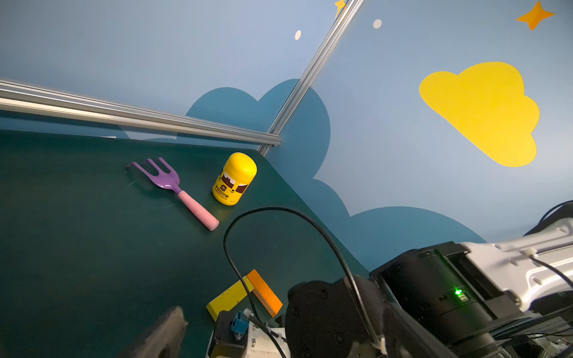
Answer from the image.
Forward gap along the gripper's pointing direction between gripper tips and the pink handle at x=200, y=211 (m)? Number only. 0.277
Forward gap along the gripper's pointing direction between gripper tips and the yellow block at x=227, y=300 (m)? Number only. 0.152
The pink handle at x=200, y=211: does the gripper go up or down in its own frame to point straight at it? down
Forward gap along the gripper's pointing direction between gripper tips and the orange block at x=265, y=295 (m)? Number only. 0.190
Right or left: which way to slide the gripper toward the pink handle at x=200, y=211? left
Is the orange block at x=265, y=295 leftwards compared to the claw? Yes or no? yes
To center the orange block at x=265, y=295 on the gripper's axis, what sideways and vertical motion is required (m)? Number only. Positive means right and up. -0.033, -0.243
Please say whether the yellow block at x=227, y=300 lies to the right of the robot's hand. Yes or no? no
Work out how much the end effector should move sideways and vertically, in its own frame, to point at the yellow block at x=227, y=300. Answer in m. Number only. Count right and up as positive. -0.089, -0.205
